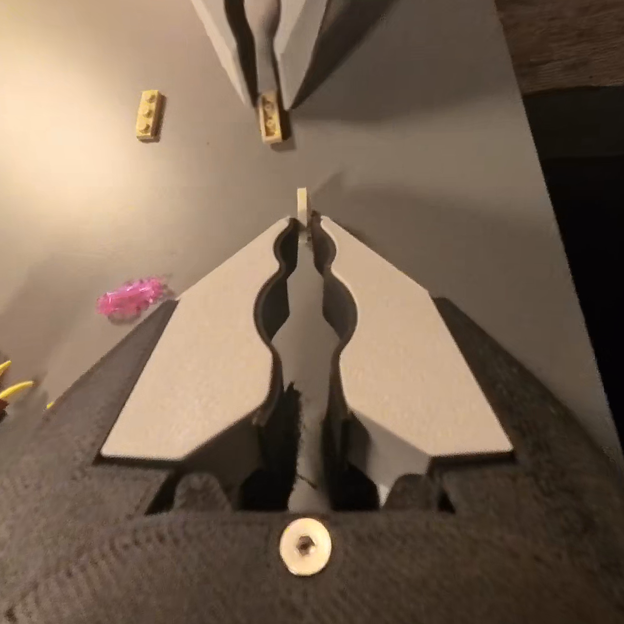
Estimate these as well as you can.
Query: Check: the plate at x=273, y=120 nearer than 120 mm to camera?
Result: No.
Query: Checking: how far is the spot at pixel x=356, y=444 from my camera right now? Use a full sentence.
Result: From the viewpoint of this photo, the spot at pixel x=356, y=444 is 7.5 cm away.
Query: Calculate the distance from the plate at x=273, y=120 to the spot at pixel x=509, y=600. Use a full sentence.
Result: The Euclidean distance from the plate at x=273, y=120 to the spot at pixel x=509, y=600 measures 16.6 cm.
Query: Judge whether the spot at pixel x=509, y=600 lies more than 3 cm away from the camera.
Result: Yes.
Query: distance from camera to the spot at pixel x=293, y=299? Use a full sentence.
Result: The camera is separated from the spot at pixel x=293, y=299 by 15.6 cm.
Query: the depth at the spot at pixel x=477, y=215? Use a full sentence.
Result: Looking through the camera, the spot at pixel x=477, y=215 is about 14.8 cm away.
